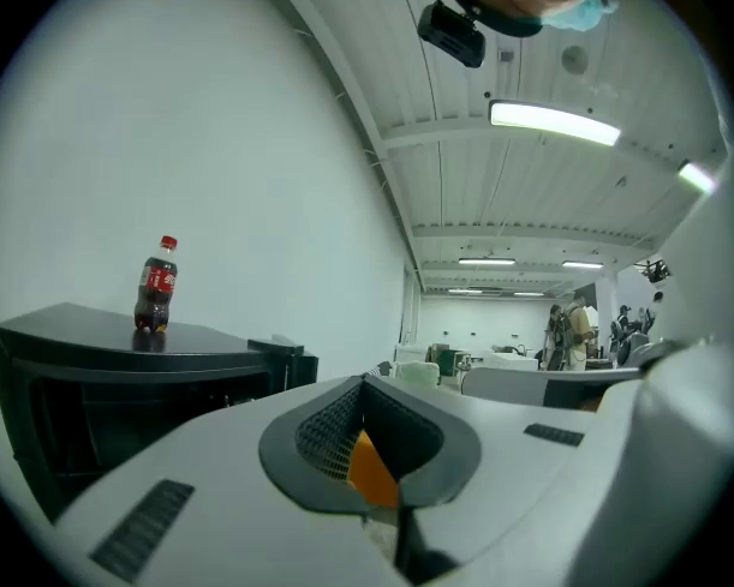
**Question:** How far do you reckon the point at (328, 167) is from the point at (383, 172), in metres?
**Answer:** Straight line: 1.146 meters.

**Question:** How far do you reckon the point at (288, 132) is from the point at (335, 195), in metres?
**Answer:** Straight line: 0.487 meters.

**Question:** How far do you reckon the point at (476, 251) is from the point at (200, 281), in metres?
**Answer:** Straight line: 4.487 meters.

